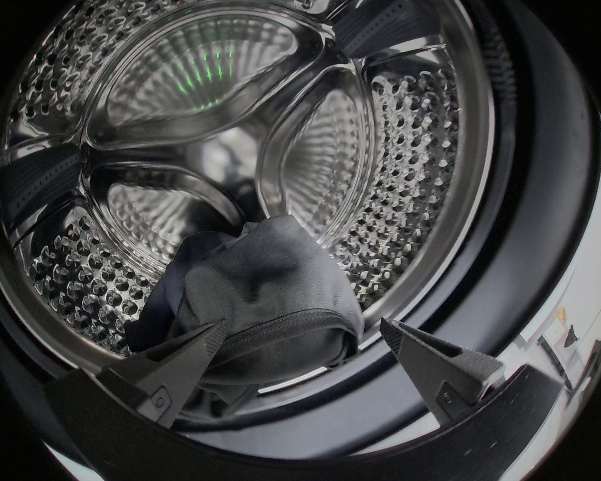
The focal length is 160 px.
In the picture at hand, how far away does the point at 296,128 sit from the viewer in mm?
197

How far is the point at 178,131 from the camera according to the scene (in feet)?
0.489

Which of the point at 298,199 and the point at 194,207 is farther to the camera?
the point at 298,199

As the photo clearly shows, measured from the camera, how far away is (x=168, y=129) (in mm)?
143

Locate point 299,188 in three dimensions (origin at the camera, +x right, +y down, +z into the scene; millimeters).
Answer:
(-2, -80, 249)

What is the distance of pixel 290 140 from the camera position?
20.2cm

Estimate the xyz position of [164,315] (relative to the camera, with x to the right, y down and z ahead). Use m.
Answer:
(-0.168, 0.094, 0.152)

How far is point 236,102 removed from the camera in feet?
0.501

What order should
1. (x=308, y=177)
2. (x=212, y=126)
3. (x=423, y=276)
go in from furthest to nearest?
(x=308, y=177) > (x=212, y=126) > (x=423, y=276)

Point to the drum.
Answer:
(401, 157)

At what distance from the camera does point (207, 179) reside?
191 mm

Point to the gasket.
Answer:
(545, 206)

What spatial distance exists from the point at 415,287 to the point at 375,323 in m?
0.050

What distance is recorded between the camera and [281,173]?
219mm

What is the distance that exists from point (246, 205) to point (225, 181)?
44 millimetres

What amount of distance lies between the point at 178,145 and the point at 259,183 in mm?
120

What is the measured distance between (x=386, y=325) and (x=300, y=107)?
260 mm

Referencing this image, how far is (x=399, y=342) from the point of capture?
2.62 inches

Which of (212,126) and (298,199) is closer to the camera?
(212,126)
